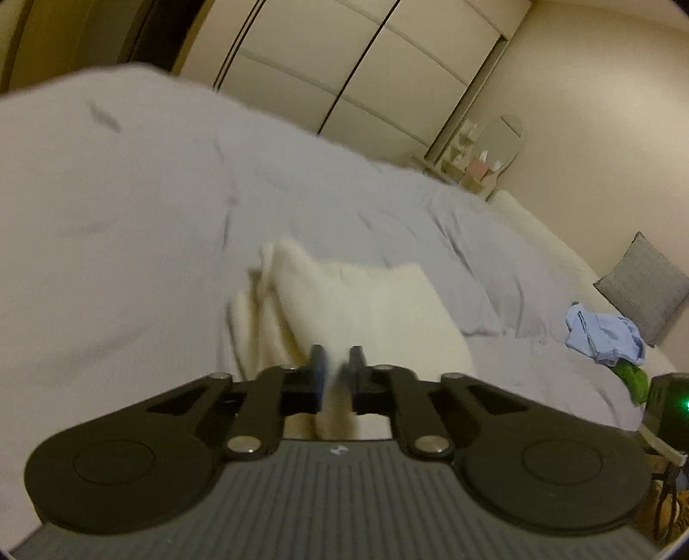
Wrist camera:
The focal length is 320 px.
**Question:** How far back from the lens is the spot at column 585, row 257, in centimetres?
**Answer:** 140

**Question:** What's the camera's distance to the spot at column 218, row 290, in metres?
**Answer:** 0.27

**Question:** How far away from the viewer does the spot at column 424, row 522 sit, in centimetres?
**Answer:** 4

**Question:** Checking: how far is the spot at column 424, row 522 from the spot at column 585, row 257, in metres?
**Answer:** 1.93

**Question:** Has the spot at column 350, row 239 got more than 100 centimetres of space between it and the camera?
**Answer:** No

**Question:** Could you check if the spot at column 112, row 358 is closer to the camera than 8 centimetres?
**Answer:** No

